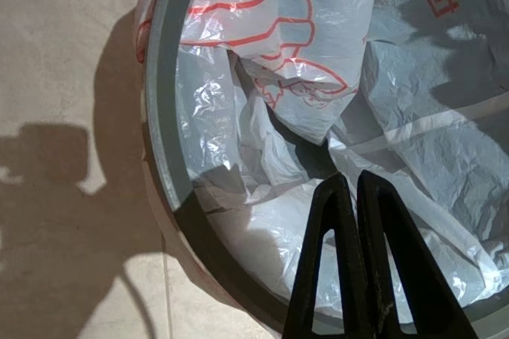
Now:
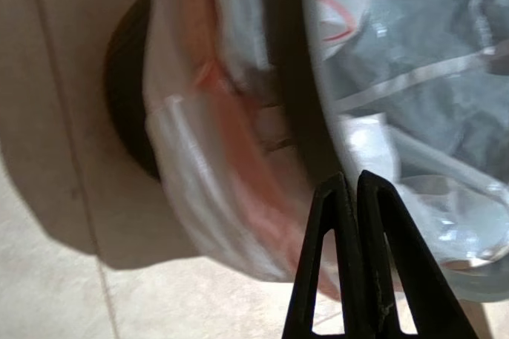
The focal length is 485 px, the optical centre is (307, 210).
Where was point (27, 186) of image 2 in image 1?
[119, 177]
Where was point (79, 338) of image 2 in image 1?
[139, 306]
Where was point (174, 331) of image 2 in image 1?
[219, 319]
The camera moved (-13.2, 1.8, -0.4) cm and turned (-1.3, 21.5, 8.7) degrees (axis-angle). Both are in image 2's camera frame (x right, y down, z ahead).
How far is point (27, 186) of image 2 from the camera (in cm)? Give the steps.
Match in image 1: (119, 177)
Lens distortion: small
Corrected for the turn = (119, 177) rotated by (1.3, -21.5, -8.7) degrees = (-145, 209)
Disparity in x = -145 − 27 = -172 px
Pixels from centre = -145 − 307 = -452 px
Depth = (focal length × move right − pixels from centre × move ahead) ÷ disparity = (485 × (-13.2) − (-452) × (-0.4)) ÷ (-172) = (-6402 − 180.8) ÷ (-172) = -6582.8 ÷ (-172) = 38.3 cm
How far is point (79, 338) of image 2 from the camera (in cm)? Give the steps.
Match in image 1: (139, 306)
Lens distortion: small
Corrected for the turn = (139, 306) rotated by (1.3, -21.5, -8.7) degrees = (-84, 361)
Disparity in x = -84 − 79 = -163 px
Pixels from centre = -84 − 307 = -391 px
Depth = (focal length × move right − pixels from centre × move ahead) ÷ disparity = (485 × (-13.2) − (-391) × (-0.4)) ÷ (-163) = (-6402 − 156.4) ÷ (-163) = -6558.4 ÷ (-163) = 40.2 cm
